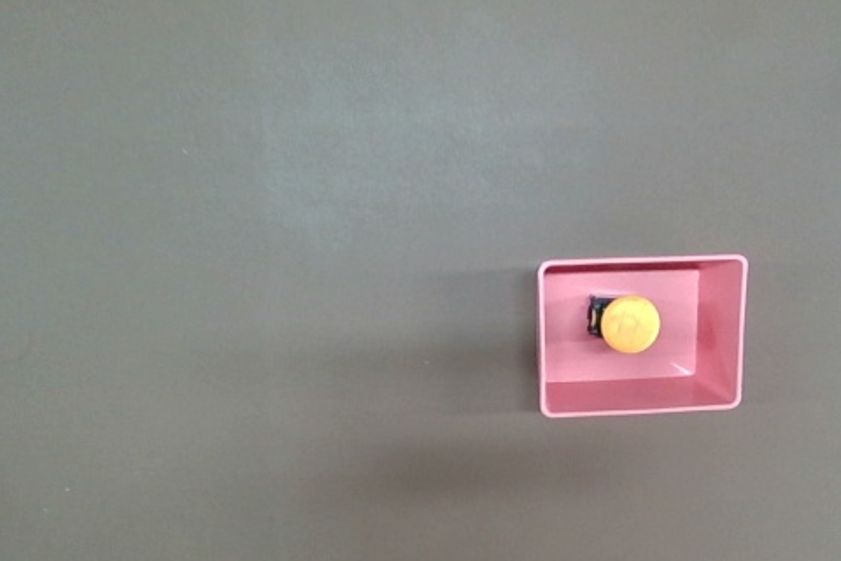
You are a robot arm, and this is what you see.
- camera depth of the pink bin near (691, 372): 54.7 cm
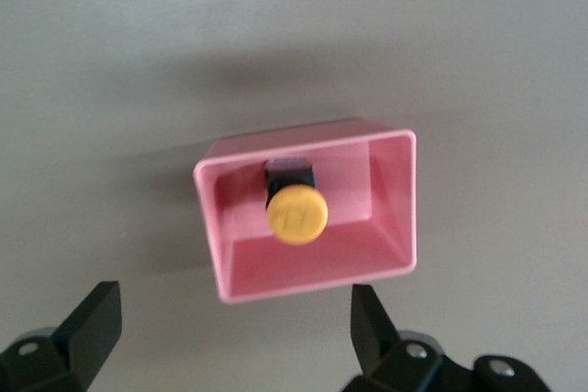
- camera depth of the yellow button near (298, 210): 24.9 cm
